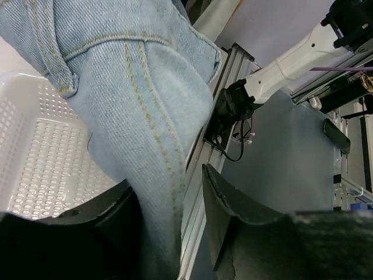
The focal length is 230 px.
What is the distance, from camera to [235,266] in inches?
2.45

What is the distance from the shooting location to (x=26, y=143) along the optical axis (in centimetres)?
43.1

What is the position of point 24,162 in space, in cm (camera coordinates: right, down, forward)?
(-29.9, 3.8, 42.0)

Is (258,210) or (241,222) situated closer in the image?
(241,222)

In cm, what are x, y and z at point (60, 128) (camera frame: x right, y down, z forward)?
(-25.5, -2.8, 46.5)

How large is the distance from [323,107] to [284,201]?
439 mm

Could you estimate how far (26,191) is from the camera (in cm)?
40.7

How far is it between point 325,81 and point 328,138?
0.752ft

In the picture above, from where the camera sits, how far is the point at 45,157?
17.23 inches

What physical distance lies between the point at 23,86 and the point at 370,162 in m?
2.75

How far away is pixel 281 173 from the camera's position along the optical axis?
2.286ft

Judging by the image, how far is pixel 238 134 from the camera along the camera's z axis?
2.209ft

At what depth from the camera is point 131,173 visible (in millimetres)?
100

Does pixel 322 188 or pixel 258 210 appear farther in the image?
pixel 322 188

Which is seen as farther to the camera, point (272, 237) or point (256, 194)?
point (256, 194)

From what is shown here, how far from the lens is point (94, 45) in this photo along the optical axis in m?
0.10

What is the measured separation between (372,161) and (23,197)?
9.013ft
